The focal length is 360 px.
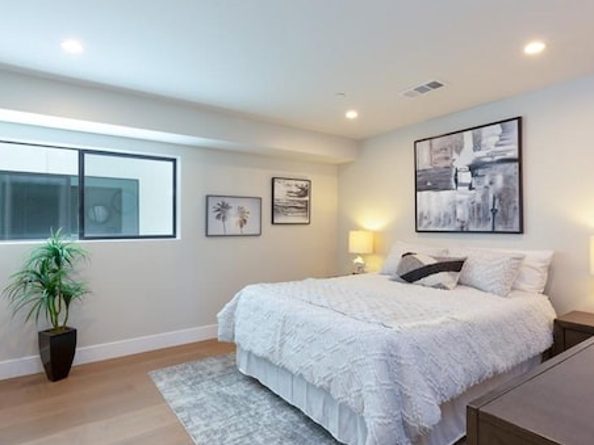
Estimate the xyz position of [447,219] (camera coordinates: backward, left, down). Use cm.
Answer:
(-379, -156, -3)

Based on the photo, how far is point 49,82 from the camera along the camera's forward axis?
9.08ft

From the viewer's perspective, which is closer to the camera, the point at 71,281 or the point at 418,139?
the point at 71,281

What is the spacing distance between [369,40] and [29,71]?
8.28ft

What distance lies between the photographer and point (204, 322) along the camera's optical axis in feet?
13.1

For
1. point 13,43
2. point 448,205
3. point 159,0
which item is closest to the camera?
point 159,0

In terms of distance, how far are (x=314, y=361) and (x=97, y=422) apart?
4.90 ft

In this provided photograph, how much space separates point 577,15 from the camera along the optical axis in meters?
2.07

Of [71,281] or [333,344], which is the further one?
[71,281]

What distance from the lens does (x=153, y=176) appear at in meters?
3.82

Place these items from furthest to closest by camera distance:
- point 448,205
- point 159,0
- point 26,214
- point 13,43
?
point 448,205
point 26,214
point 13,43
point 159,0

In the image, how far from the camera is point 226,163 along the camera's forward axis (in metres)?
4.17

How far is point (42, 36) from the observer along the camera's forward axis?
84.2 inches

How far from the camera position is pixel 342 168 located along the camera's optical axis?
510cm

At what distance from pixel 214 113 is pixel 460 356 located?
9.88 ft

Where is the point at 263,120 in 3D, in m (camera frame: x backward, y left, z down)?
(-3.94, 0.38, -1.14)

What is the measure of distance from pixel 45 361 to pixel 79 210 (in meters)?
1.36

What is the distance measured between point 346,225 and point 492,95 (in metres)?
2.36

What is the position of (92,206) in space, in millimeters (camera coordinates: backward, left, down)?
(-3435, 2029, -157)

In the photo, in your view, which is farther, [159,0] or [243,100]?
[243,100]

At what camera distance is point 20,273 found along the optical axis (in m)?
2.97

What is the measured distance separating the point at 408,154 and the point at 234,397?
315cm

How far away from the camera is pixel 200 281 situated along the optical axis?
157 inches
